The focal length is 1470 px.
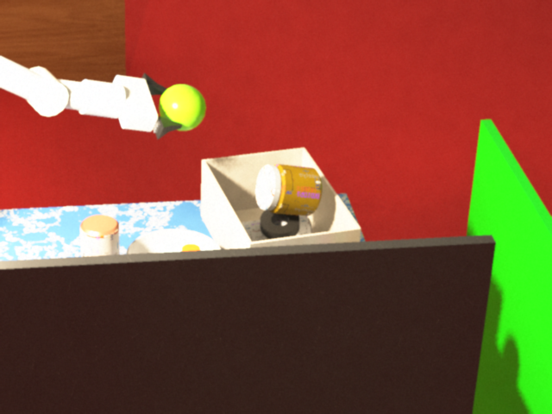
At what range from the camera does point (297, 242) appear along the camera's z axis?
2.498 metres

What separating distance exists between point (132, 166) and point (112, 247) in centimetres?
218.1

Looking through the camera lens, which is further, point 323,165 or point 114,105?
point 323,165

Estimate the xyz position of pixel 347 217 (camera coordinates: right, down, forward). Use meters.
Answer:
(0.125, 0.019, 2.573)

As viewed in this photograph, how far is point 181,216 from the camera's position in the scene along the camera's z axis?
2766 millimetres

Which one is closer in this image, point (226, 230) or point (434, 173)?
point (226, 230)

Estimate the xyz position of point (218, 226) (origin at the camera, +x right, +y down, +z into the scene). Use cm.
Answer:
(-10.4, 3.5, 265.5)

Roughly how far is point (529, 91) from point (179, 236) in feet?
9.377

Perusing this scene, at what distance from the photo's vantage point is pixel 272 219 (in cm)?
264.0

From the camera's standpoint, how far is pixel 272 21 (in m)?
5.683

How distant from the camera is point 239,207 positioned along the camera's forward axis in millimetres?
2785

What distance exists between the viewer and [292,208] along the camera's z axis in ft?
8.476

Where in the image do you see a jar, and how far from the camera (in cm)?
(289,189), 256.4 cm

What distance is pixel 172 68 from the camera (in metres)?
5.289

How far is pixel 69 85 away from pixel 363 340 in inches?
30.46

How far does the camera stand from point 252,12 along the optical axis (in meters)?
5.755

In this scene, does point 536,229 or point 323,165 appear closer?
point 536,229

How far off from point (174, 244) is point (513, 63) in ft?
10.050
